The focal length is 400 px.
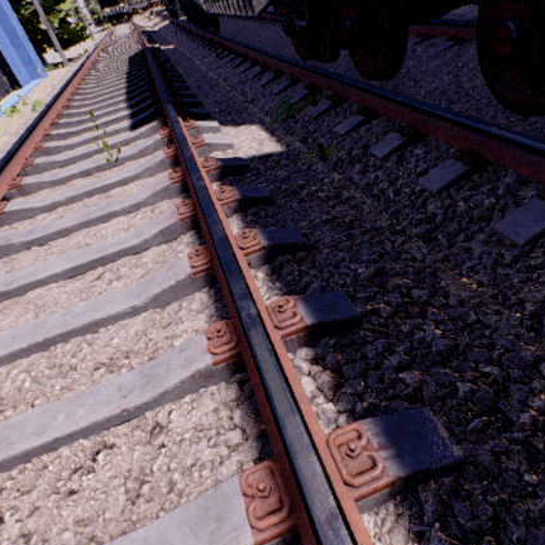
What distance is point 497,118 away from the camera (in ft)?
10.7

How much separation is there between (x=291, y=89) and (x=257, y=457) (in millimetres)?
5424

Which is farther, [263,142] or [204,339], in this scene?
[263,142]

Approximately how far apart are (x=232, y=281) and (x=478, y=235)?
145cm

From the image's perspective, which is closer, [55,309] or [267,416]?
[267,416]

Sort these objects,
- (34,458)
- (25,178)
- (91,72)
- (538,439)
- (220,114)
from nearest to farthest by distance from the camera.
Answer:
(538,439), (34,458), (25,178), (220,114), (91,72)

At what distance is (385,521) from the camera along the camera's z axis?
1.19 meters

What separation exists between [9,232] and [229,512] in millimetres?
3463

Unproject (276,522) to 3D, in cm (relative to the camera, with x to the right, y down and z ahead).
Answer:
(1, 73, 115)

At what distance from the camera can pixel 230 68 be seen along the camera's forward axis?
8.49 m

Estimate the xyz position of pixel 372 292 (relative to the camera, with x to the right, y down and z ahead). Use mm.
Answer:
(529, 111, 2104)

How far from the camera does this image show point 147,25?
106 ft

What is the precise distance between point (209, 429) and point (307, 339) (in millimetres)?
575

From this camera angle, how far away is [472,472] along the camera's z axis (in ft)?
4.17

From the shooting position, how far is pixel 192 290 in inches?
95.7

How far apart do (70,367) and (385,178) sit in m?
2.49

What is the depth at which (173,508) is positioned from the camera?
141cm

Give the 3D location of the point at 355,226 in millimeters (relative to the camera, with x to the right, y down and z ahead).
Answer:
(570, -302, 2735)

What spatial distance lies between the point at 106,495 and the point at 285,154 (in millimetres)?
3329

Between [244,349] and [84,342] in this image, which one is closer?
[244,349]

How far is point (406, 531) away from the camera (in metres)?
1.16

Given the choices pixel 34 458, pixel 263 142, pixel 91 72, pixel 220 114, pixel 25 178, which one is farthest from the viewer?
pixel 91 72

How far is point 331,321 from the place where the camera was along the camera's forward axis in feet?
5.99
